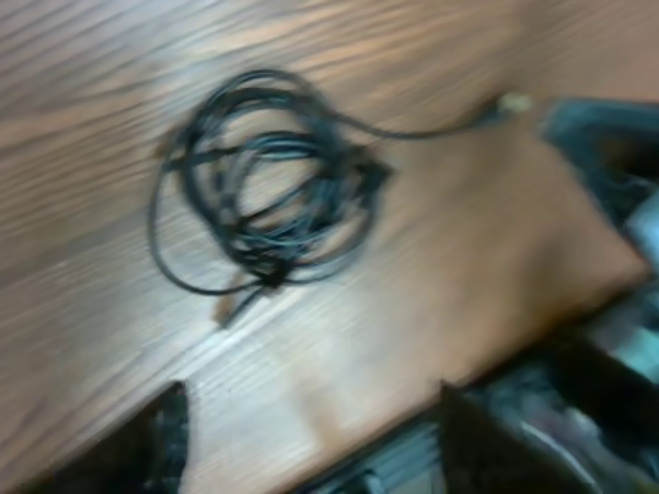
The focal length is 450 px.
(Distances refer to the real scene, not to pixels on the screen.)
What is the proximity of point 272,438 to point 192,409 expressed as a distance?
0.266 ft

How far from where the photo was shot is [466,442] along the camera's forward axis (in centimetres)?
7.4

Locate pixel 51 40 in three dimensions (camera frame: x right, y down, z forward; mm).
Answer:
(-145, -108, 228)

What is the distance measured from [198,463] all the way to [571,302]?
1.309 ft

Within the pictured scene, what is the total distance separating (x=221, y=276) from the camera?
312 mm

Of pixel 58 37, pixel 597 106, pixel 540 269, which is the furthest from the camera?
pixel 540 269

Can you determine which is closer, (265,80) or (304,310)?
(265,80)

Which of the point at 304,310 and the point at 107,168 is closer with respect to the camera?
the point at 107,168

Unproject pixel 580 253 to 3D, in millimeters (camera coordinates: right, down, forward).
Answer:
(251, 6, 451)

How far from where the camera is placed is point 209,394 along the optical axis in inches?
13.50

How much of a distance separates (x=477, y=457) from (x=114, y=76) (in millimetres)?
259

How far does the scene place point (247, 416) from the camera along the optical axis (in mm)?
365

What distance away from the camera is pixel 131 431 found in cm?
6.8

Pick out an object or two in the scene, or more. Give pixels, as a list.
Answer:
- cables [269, 185]

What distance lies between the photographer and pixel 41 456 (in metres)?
0.307

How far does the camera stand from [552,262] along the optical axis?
1.444ft

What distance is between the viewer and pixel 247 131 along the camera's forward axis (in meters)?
0.283

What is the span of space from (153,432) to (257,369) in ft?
0.954
